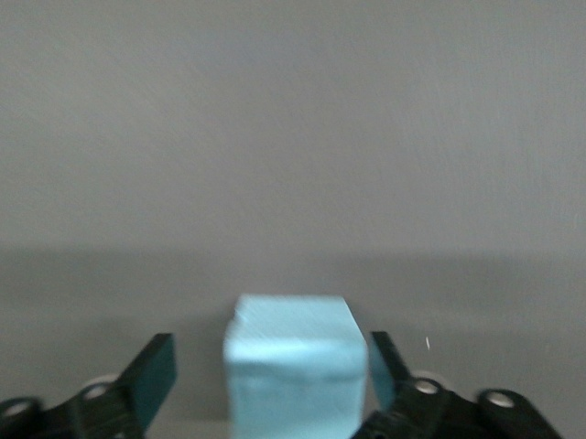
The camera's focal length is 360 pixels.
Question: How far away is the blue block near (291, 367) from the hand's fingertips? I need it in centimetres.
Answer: 1.0 centimetres

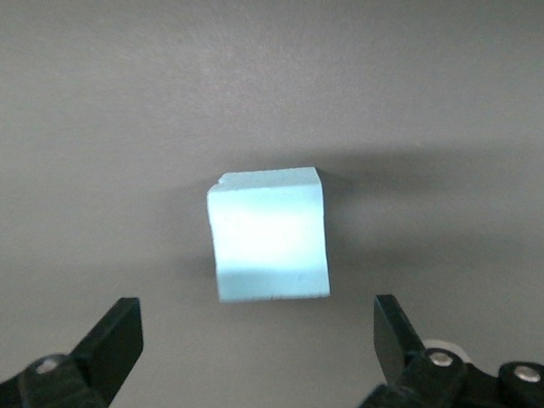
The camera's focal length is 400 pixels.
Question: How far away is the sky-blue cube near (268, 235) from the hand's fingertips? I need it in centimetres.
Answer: 4.8 centimetres

